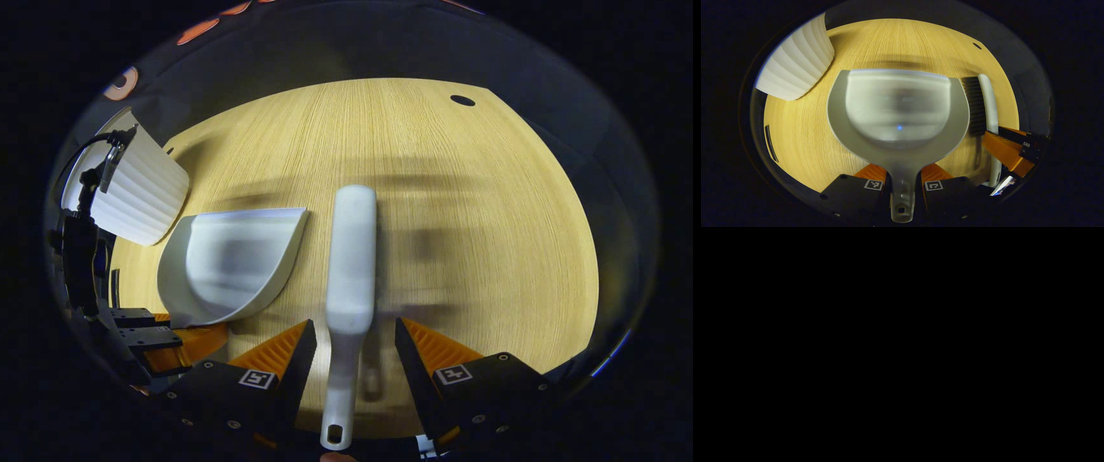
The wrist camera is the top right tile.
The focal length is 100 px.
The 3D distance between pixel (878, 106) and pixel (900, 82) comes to 4.6 cm.
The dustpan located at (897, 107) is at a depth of 13.2 cm.
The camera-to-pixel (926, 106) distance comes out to 13.5 cm.
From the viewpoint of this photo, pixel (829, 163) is 12.2 cm away.
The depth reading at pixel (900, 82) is 13.0 cm.
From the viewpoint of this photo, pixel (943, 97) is 13.8 cm away.
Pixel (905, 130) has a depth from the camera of 12.9 cm.
